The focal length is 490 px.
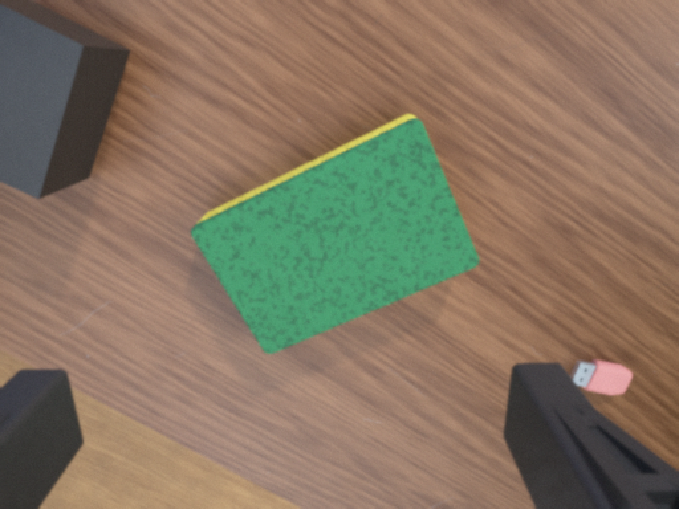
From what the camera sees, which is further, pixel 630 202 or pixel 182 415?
pixel 182 415

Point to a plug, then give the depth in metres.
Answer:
(601,377), 0.268 metres

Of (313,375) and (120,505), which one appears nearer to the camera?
(313,375)

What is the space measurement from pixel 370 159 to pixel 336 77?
45mm

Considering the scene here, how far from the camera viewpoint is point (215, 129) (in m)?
0.232

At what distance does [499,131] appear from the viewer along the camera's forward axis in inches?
9.08

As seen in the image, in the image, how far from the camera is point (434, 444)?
29.6 cm

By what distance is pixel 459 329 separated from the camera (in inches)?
10.55

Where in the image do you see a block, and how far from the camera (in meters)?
(52, 97), 0.188 meters

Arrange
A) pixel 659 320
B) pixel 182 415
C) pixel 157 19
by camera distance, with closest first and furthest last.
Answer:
1. pixel 157 19
2. pixel 659 320
3. pixel 182 415

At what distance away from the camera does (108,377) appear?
0.283m

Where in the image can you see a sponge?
(338, 236)

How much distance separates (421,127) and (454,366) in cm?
14.0

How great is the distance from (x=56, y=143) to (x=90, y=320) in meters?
0.112

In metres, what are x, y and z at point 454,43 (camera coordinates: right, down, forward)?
(0.051, -0.094, 0.217)

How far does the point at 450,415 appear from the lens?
11.36 inches

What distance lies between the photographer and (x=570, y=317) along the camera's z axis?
0.264 metres

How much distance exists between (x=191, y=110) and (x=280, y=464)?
214 millimetres

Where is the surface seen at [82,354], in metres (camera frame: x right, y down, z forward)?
(-0.146, 0.057, 0.278)

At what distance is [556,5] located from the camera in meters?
0.212
